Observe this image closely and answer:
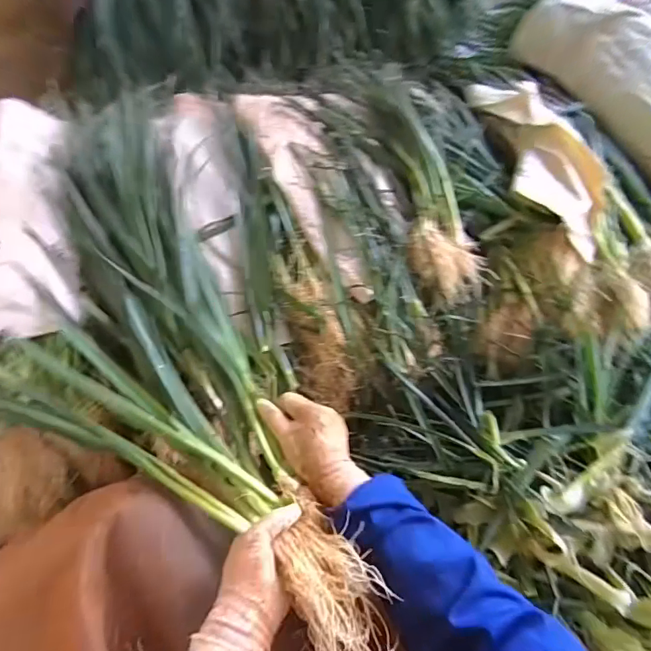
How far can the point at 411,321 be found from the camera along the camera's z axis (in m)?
0.665

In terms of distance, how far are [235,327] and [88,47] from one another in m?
1.145

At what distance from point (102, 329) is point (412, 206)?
21.06 inches

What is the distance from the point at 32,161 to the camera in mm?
762

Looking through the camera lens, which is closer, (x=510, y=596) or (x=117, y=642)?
(x=510, y=596)

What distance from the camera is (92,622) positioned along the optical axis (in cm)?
41.2

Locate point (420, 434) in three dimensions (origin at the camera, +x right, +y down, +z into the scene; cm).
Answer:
(14.3, 16.3, 65.8)

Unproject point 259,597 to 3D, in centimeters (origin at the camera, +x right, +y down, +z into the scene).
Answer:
(-5.8, 24.0, 38.7)

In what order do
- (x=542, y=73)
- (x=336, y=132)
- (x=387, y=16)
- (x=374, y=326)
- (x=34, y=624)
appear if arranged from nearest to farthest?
(x=34, y=624), (x=374, y=326), (x=336, y=132), (x=542, y=73), (x=387, y=16)

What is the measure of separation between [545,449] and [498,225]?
0.374 metres

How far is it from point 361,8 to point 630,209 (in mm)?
911

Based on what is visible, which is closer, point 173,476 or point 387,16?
point 173,476

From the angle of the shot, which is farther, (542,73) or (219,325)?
(542,73)

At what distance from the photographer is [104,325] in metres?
0.642

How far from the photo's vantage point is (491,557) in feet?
1.940

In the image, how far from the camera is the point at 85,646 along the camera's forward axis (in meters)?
0.403

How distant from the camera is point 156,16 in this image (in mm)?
1209

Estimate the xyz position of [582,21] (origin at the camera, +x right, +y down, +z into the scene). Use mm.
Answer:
(546, -646, 930)

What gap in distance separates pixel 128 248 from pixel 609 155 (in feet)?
3.001

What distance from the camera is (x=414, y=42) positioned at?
1260 mm

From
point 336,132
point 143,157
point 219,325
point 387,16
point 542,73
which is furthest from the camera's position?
point 387,16

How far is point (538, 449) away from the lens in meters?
0.636

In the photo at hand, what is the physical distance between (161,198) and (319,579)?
0.598m
